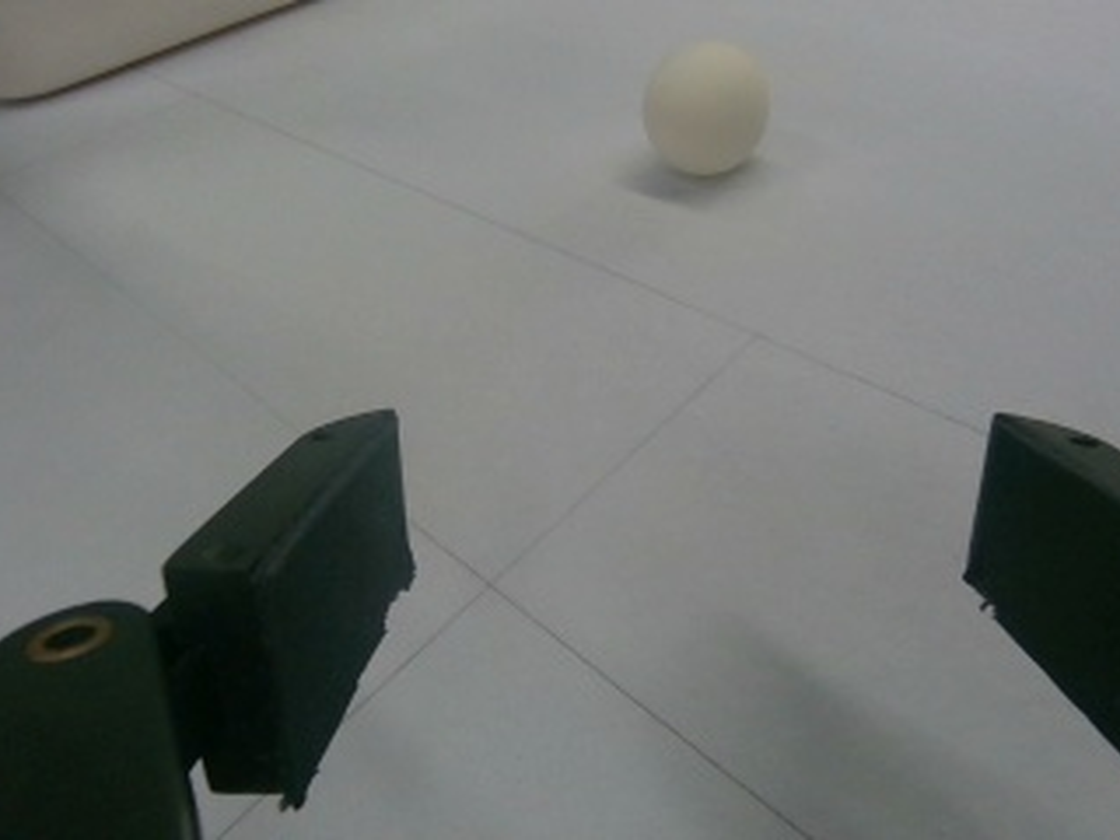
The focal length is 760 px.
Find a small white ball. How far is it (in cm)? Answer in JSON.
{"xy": [708, 85], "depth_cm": 22.3}
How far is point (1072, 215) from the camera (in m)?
0.219
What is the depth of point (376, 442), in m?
0.088
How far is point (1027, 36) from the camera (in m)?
0.309
